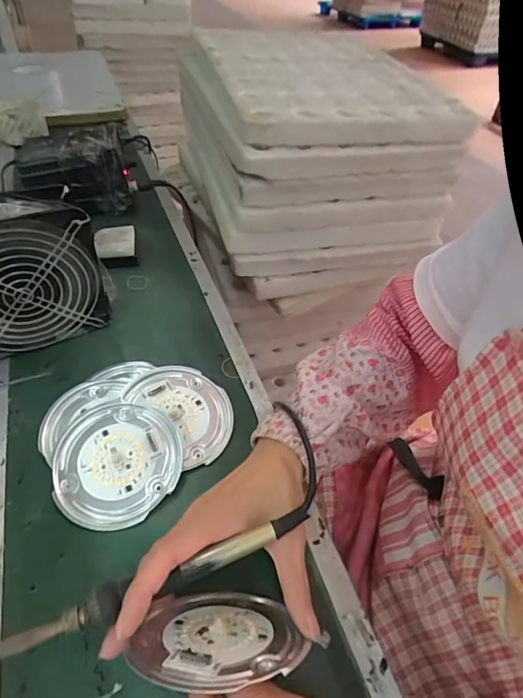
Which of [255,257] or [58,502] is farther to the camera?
[255,257]

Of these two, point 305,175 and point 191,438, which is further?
point 305,175

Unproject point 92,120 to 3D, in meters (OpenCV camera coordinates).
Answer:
(-0.356, -0.482, 0.902)

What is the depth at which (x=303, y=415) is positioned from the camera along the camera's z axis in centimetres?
33.9

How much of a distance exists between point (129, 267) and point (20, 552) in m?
0.365

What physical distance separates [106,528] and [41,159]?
1.713ft

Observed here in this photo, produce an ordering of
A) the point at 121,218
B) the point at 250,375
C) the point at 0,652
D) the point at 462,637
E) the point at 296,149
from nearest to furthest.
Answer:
the point at 0,652 → the point at 462,637 → the point at 250,375 → the point at 296,149 → the point at 121,218

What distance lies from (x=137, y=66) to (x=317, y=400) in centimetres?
176.1

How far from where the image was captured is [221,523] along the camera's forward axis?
0.887ft

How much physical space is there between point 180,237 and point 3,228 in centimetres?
29.2

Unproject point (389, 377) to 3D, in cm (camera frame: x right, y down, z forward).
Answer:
(11.6, 2.6, 38.8)

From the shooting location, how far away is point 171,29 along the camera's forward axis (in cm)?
164.5

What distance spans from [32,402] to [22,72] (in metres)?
0.856

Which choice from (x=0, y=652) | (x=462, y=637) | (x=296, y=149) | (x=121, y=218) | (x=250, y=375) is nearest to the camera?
(x=0, y=652)

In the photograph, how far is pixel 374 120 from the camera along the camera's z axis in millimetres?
627

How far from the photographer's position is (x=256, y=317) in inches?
33.89

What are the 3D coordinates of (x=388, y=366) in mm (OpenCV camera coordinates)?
(115, 16, 387)

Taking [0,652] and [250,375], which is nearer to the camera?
[0,652]

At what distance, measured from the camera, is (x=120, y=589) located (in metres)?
0.245

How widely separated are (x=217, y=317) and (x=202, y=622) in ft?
1.068

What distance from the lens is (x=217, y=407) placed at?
41.1cm

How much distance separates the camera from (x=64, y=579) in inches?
12.38

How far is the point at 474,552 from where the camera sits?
0.307 meters
